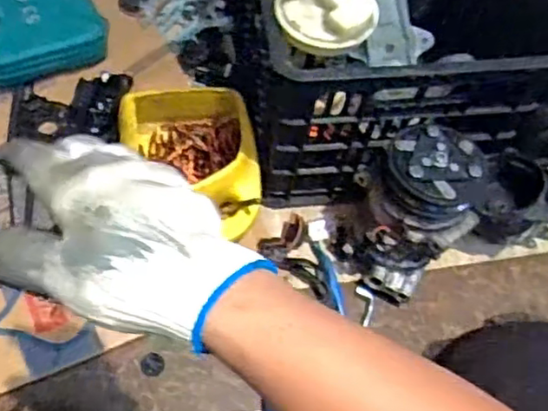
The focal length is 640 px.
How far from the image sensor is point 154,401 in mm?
778

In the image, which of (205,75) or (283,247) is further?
(205,75)

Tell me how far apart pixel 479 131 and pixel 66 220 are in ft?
2.25

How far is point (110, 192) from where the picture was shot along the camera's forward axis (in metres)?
0.31

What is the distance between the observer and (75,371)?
2.549 ft

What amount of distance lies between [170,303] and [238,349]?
3.8 centimetres

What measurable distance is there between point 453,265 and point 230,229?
1.035ft

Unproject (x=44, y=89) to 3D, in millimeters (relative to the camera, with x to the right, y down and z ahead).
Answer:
(-363, -183, 983)

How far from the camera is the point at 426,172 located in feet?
2.43

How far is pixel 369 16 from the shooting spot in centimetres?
78.1

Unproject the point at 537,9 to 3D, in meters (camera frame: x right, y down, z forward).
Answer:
(0.301, -0.226, 0.797)

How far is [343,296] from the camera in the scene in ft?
2.91

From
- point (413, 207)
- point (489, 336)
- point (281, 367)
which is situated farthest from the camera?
point (413, 207)

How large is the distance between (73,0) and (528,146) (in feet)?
2.34

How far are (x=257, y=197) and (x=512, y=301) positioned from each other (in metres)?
0.38

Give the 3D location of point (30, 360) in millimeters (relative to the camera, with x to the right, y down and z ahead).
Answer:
(-310, 197, 774)

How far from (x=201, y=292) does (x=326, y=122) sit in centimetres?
52.2

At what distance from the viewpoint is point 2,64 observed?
941 mm

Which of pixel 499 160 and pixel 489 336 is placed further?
pixel 499 160

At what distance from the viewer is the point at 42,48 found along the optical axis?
96.0 cm

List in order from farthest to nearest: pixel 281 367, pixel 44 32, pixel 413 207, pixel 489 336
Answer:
pixel 44 32 → pixel 413 207 → pixel 489 336 → pixel 281 367

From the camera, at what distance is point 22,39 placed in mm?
962

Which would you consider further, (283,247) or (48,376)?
(283,247)
